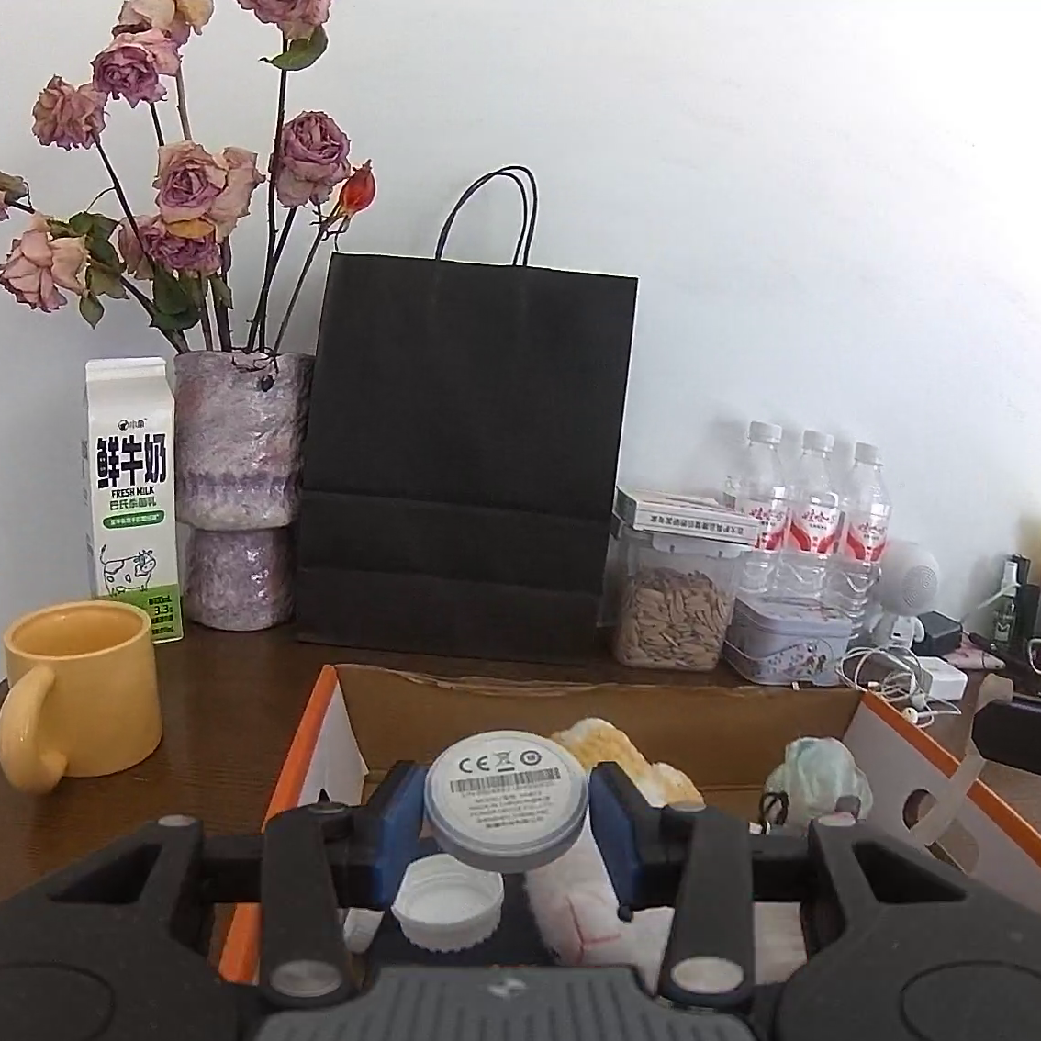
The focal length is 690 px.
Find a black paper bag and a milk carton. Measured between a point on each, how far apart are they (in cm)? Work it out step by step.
Black paper bag: pixel (469, 392), depth ≈ 52.6 cm
Milk carton: pixel (128, 396), depth ≈ 45.6 cm
Offset across the image ≈ 26.4 cm
Depth offset = 52.6 - 45.6 = 7.0 cm
Total distance = √(offset across the image² + depth offset²) = √(26.4² + 7.0²) = 27.3 cm
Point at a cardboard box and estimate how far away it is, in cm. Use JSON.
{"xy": [367, 719], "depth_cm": 36.6}
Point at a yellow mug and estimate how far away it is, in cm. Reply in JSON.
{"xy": [82, 707], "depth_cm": 31.8}
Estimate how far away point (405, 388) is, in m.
0.524
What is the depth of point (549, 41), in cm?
51.4
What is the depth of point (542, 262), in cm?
59.1
